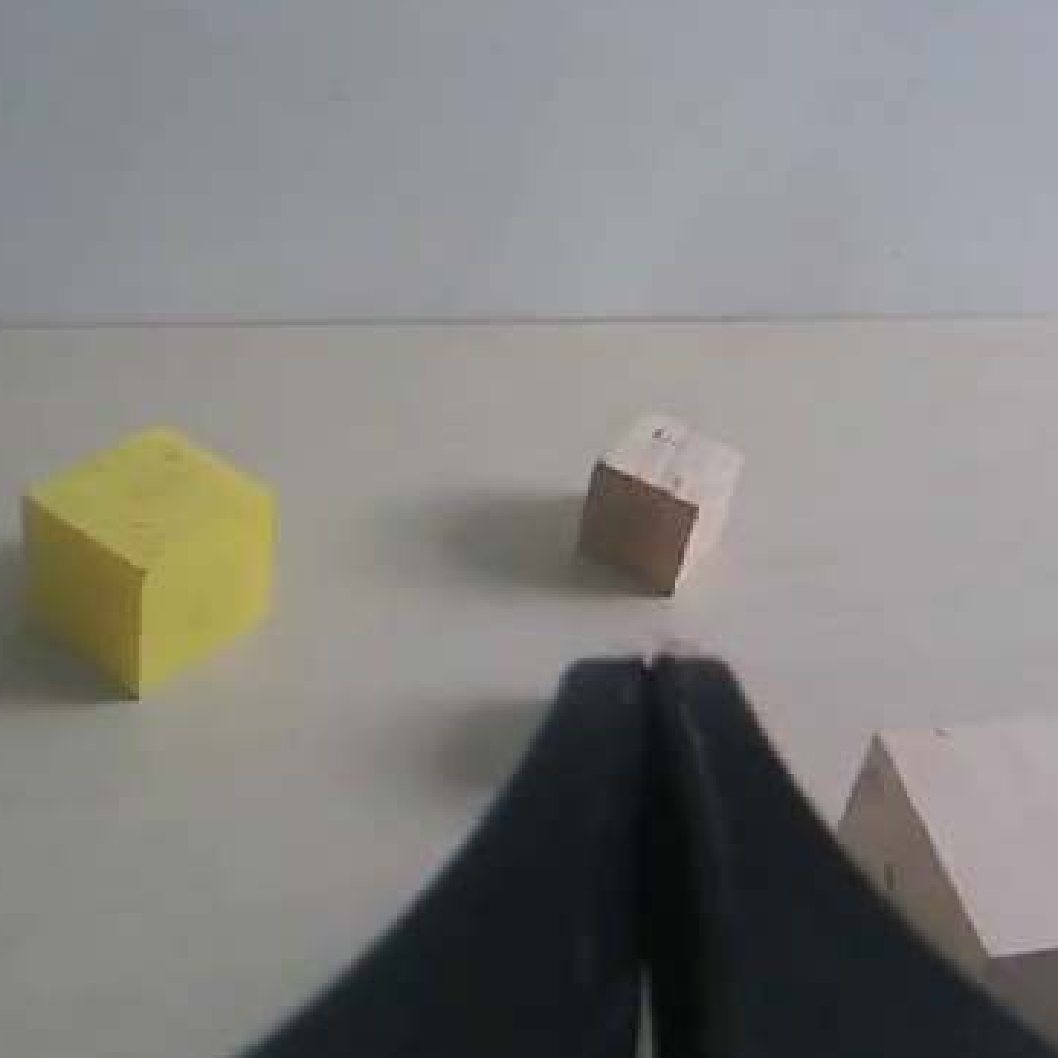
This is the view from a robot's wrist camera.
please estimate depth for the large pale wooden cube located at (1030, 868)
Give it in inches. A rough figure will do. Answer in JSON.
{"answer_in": 16}
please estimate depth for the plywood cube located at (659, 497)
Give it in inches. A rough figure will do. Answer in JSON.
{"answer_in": 23}
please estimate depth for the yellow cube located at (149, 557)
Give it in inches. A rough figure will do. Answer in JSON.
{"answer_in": 19}
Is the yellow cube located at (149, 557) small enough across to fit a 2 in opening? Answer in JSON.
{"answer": false}
